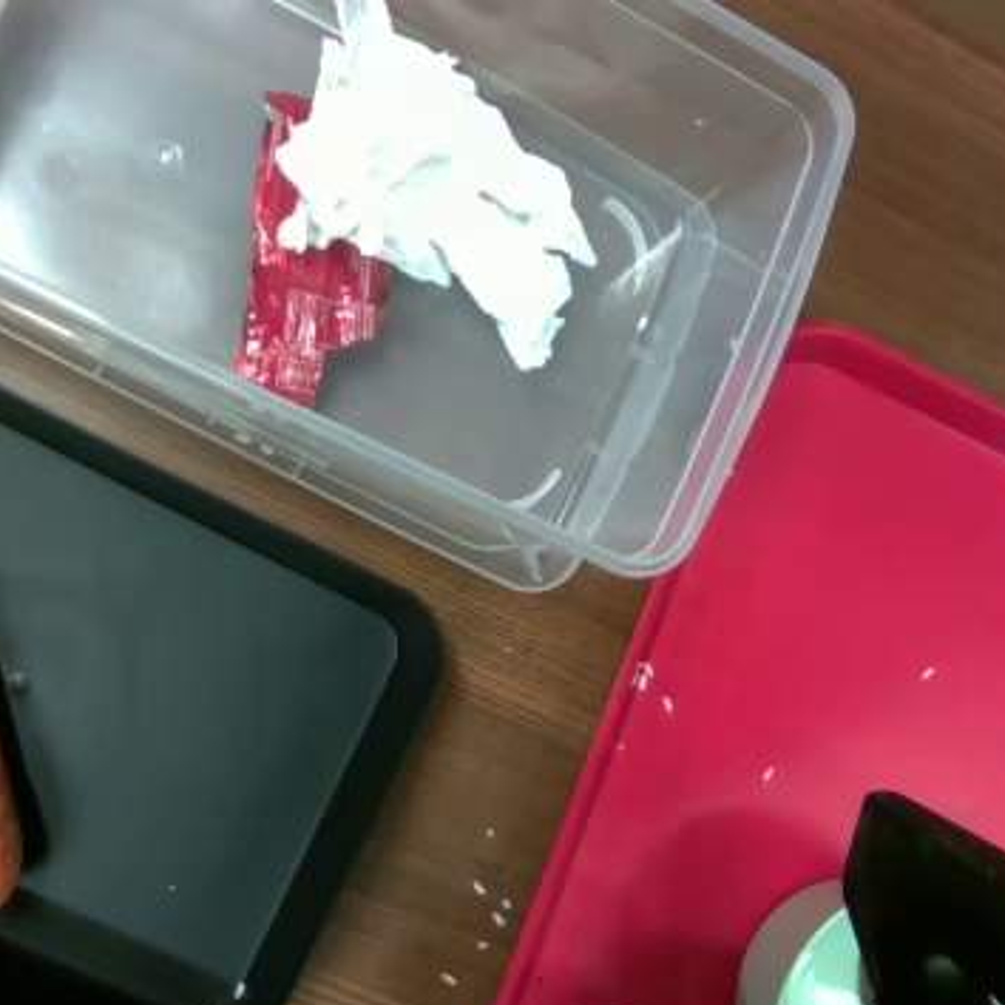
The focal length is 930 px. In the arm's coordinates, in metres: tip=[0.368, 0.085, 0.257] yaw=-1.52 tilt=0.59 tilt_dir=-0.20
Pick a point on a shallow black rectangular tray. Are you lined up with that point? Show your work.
Shallow black rectangular tray: pixel (220, 662)
Where the gripper would land: (291, 676)
Gap right in the image ≈ -0.028 m
Gap up in the image ≈ 0.005 m
Image right, in the arm's axes = (cos(yaw), sin(yaw)) = (cos(-1.52), sin(-1.52)) = (0.051, -0.999)
Image up, in the arm's axes = (-sin(yaw), cos(yaw)) = (0.999, 0.051)
Move = gap right × image right + gap up × image up = -0.028 × (0.051, -0.999) + 0.005 × (0.999, 0.051) = (0.004, 0.028) m
New position = tip + move = (0.368, 0.085) + (0.004, 0.028) = (0.372, 0.113) m
Length of the move = √(0.004² + 0.028²) = 0.028 m
Lined up (within 0.02 m)? 0.028 ≥ 0.02, so no
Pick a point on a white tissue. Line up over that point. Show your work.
White tissue: pixel (415, 174)
Where the gripper would land: (291, 676)
Gap right in the image ≈ 0.040 m
Gap up in the image ≈ 0.186 m
Image right, in the arm's axes = (cos(yaw), sin(yaw)) = (cos(-1.52), sin(-1.52)) = (0.051, -0.999)
Image up, in the arm's axes = (-sin(yaw), cos(yaw)) = (0.999, 0.051)
Move = gap right × image right + gap up × image up = 0.040 × (0.051, -0.999) + 0.186 × (0.999, 0.051) = (0.188, -0.030) m
New position = tip + move = (0.368, 0.085) + (0.188, -0.030) = (0.556, 0.055) m
Length of the move = √(0.188² + (-0.030)²) = 0.190 m
Lined up already (within 0.02 m)? 0.190 ≥ 0.02, so no
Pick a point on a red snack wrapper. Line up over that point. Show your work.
Red snack wrapper: pixel (313, 288)
Where the gripper would land: (291, 676)
Gap right in the image ≈ 0.003 m
Gap up in the image ≈ 0.146 m
Image right, in the arm's axes = (cos(yaw), sin(yaw)) = (cos(-1.52), sin(-1.52)) = (0.051, -0.999)
Image up, in the arm's axes = (-sin(yaw), cos(yaw)) = (0.999, 0.051)
Move = gap right × image right + gap up × image up = 0.003 × (0.051, -0.999) + 0.146 × (0.999, 0.051) = (0.146, 0.004) m
New position = tip + move = (0.368, 0.085) + (0.146, 0.004) = (0.514, 0.089) m
Length of the move = √(0.146² + 0.004²) = 0.146 m
Lined up already (within 0.02 m)? 0.146 ≥ 0.02, so no
